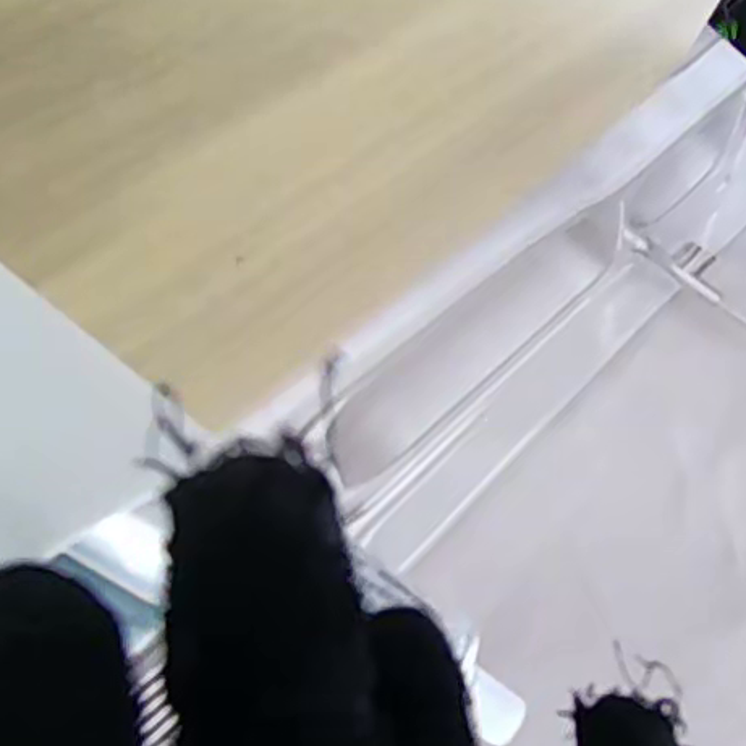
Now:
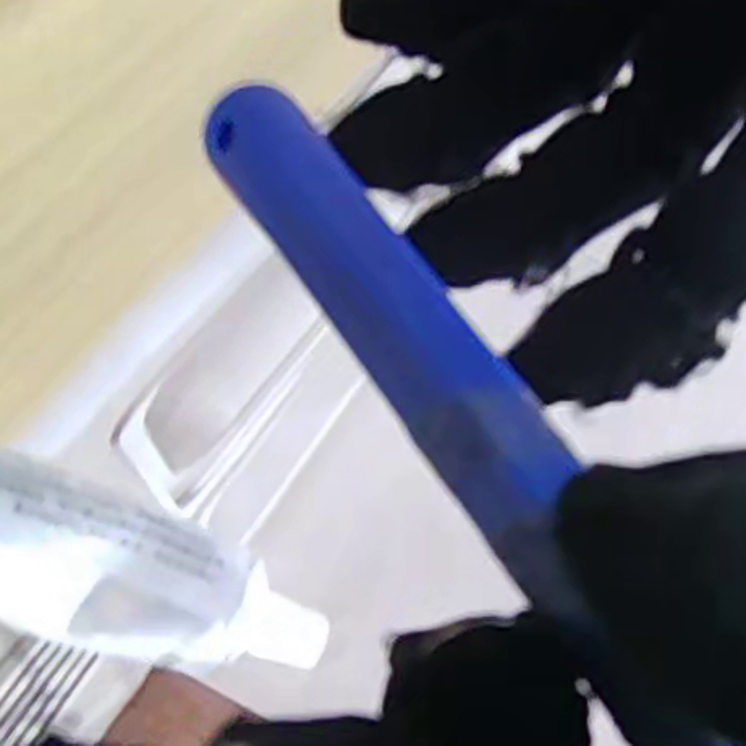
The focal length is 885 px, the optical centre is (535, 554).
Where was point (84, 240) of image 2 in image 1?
[314, 278]
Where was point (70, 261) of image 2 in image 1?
[297, 295]
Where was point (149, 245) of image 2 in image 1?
[364, 288]
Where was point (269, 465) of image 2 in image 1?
[428, 512]
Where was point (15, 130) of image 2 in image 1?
[288, 175]
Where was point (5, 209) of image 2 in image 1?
[260, 244]
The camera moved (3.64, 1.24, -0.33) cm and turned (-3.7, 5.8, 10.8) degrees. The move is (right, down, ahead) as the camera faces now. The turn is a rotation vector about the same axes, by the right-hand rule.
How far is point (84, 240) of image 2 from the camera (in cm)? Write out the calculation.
Same point in image 1: (314, 278)
Lens distortion: small
Without the rotation = (314, 278) rotated by (3.7, -5.8, -10.8) degrees = (154, 262)
Disparity in x = 154 - 84 = 70 px
Pixels from centre = 154 - 535 = -381 px
Depth = (focal length · move right - pixels from centre · move ahead) / disparity = (885 · 3.64 - (-381) · (-0.33)) / 70 = (3221.4 - 125.73) / 70 = 3095.67 / 70 = 44.2 cm
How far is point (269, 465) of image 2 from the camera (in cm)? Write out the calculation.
Same point in image 1: (428, 512)
Lens distortion: small
Without the rotation = (428, 512) rotated by (3.7, -5.8, -10.8) degrees = (324, 483)
Disparity in x = 324 - 269 = 55 px
Pixels from centre = 324 - 535 = -211 px
Depth = (focal length · move right - pixels from centre · move ahead) / disparity = (885 · 3.64 - (-211) · (-0.33)) / 55 = (3221.4 - 69.63) / 55 = 3151.77 / 55 = 57.3 cm
